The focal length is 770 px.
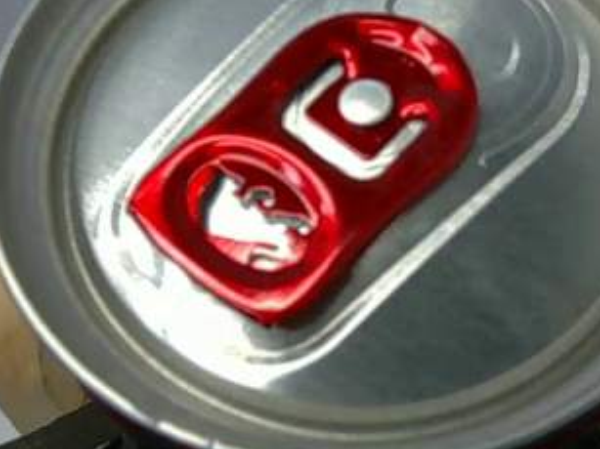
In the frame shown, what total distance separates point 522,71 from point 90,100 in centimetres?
5.0

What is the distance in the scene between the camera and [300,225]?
79 mm

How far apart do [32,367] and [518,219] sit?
5.21 inches

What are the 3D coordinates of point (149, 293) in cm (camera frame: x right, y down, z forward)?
(-1.5, 0.7, 8.1)

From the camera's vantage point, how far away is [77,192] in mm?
89

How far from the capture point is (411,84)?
0.08 metres

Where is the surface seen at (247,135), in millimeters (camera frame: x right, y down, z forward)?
(-5, -9, 84)

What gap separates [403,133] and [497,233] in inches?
0.58

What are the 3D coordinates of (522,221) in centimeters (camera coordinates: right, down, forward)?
(2.3, 0.0, 7.8)

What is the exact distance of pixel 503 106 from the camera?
8.4 cm

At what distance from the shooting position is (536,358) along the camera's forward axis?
0.07m

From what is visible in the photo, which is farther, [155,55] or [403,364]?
[155,55]

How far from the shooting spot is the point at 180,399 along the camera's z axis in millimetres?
74

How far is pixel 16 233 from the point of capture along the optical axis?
0.275 ft

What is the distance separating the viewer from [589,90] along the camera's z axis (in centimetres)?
8.5

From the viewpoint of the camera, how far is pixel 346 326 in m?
0.08

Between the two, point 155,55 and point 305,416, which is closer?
point 305,416

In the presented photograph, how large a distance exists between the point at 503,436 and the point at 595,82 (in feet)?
0.14

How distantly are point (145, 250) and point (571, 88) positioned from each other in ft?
0.17

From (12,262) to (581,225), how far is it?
0.06 meters
